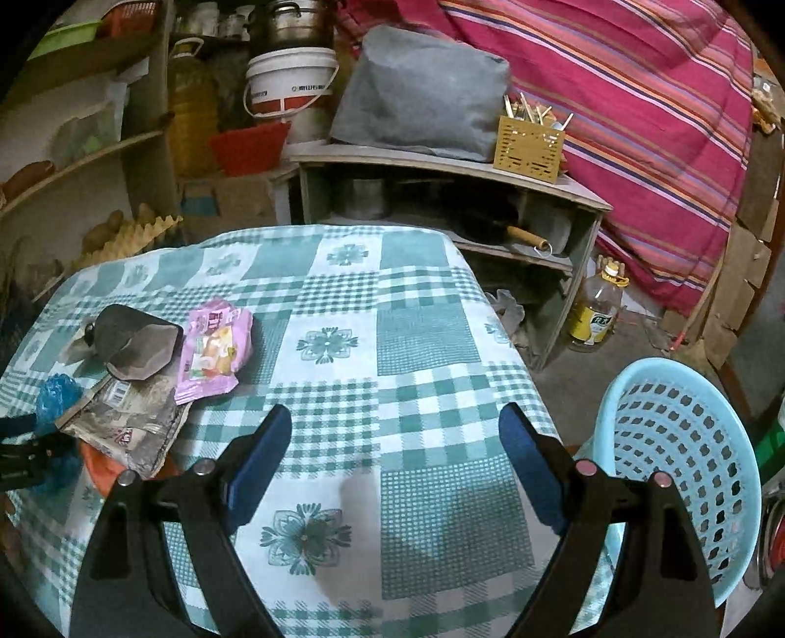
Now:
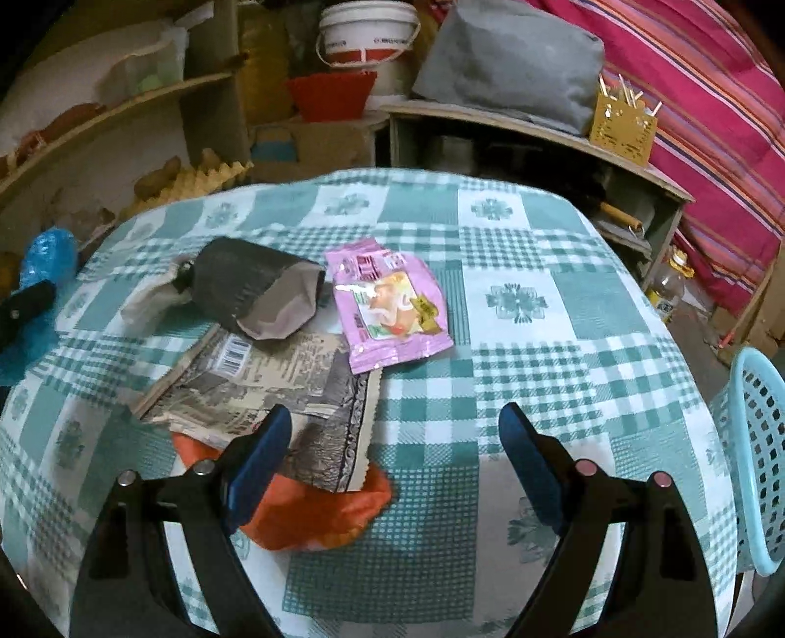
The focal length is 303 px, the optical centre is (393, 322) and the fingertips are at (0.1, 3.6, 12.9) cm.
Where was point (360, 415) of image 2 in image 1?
[173, 433]
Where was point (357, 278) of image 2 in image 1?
[203, 332]
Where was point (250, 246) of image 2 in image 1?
[128, 311]
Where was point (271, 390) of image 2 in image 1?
[132, 415]
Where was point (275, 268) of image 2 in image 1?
[132, 331]
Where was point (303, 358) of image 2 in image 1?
[154, 393]
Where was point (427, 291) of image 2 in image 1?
[239, 341]
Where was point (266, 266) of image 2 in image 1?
[130, 328]
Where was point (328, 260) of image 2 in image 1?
[190, 317]
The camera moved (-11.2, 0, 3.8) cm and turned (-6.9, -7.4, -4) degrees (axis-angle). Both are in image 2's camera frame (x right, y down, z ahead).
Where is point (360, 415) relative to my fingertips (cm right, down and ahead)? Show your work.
In image 1: (173, 433)
Lens distortion: too large to triangulate
Depth by eye ≈ 13.5 cm
Right of the camera ≈ -1.5 cm
Down from the camera ≈ 4.3 cm
From the fingertips = (right, down, depth) − fingertips = (-1.5, 4.3, 13.5) − (0.1, 3.6, 12.9) = (-1.6, 0.7, 0.6) cm
Between the fingers? yes
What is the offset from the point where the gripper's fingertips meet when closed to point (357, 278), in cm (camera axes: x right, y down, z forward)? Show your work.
In image 1: (203, 332)
Lens distortion: too large to triangulate
Depth by eye ≈ 21.1 cm
Right of the camera = (x − centre x) × depth ÷ focal length = (357 − 393) × 21.1 ÷ 303 = -2.5 cm
Down from the camera = (y − centre y) × depth ÷ focal length = (278 − 322) × 21.1 ÷ 303 = -3.1 cm
From the fingertips = (right, down, depth) − fingertips = (-2.5, -3.1, 21.1) − (0.1, 3.6, 12.9) = (-2.6, -6.7, 8.2) cm
Between the fingers? no
